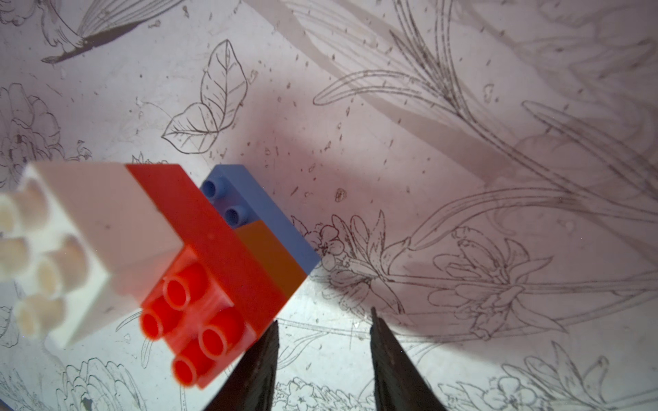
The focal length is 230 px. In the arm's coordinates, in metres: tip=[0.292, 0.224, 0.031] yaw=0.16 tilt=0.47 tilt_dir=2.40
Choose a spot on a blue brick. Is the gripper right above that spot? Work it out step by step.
Blue brick: at (234, 191)
Going straight down, the gripper lands at: (339, 303)
Gap right in the picture: about -0.044 m
Gap up in the picture: about 0.053 m
Picture right, in the arm's axes = (cos(yaw), sin(yaw)) = (cos(0.16), sin(0.16)) = (0.987, 0.159)
Picture up, in the arm's axes = (-sin(yaw), cos(yaw)) = (-0.159, 0.987)
Move = gap right * picture right + gap up * picture up = -0.044 * (0.987, 0.159) + 0.053 * (-0.159, 0.987) = (-0.052, 0.045) m
Goal = tip + move = (0.292, 0.224) + (-0.052, 0.045) = (0.240, 0.269) m
Distance to move = sqrt((-0.052)^2 + 0.045^2) = 0.069 m
Lined up (within 0.02 m)? 0.069 >= 0.02, so no
